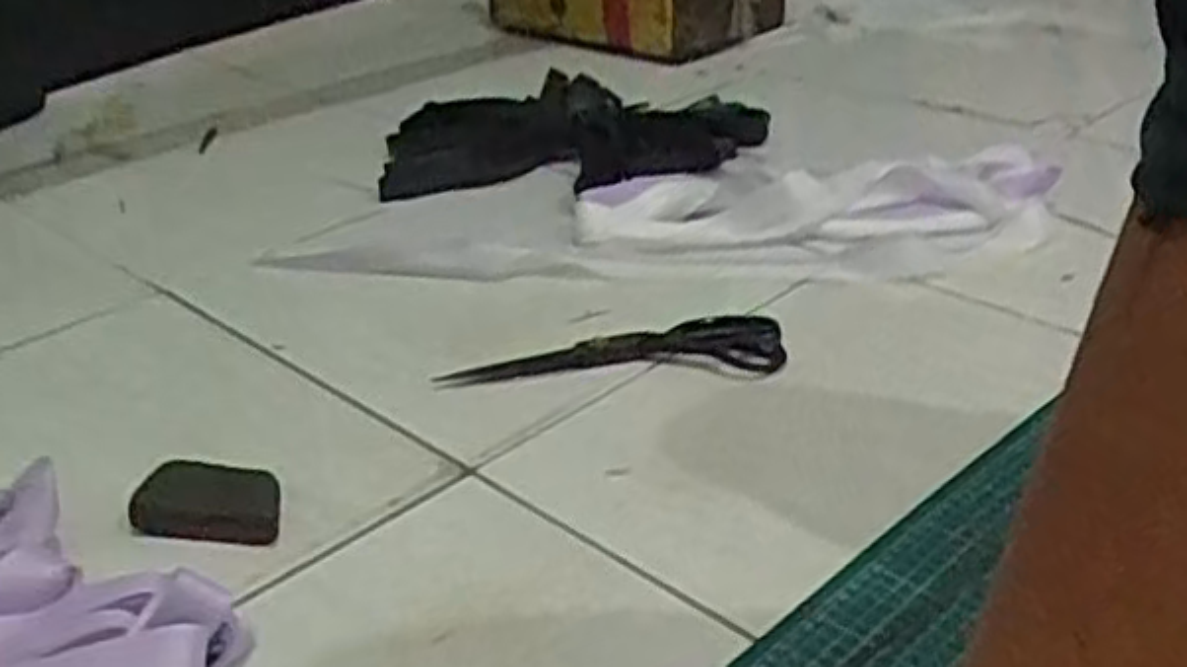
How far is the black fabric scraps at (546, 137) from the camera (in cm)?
121.6
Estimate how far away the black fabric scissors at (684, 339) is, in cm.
84.6
